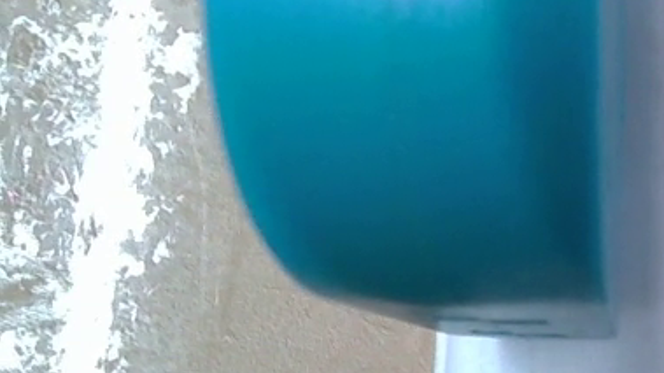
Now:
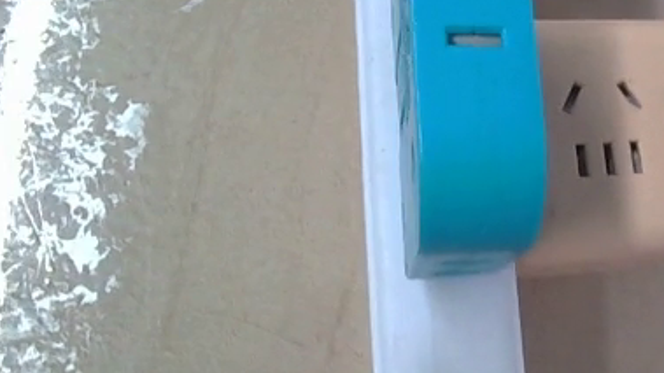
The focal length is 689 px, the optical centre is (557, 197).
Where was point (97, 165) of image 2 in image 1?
[145, 107]
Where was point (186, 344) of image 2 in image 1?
[249, 327]
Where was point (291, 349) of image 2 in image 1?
[377, 335]
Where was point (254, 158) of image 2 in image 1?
hidden
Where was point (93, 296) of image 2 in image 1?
[139, 268]
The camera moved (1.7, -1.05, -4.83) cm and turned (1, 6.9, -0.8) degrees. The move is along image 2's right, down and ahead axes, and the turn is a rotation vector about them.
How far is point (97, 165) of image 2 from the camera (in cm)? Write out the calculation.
Match in image 1: (145, 107)
Lens distortion: too large to triangulate
Depth ~ 19.5 cm
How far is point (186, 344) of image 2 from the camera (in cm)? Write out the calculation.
Match in image 1: (249, 327)
Lens distortion: small
Without the rotation = (249, 327) rotated by (-1, -6.9, 0.8) degrees = (140, 343)
Parallax in x = 140 - 186 = -46 px
Pixels from centre = 140 - 557 = -417 px
Depth = (focal length * move right - pixels from centre * move ahead) / parallax = (689 * 1.7 - (-417) * (-4.83)) / (-46) = (1171.3 - 2014.11) / (-46) = -842.81 / (-46) = 18.3 cm
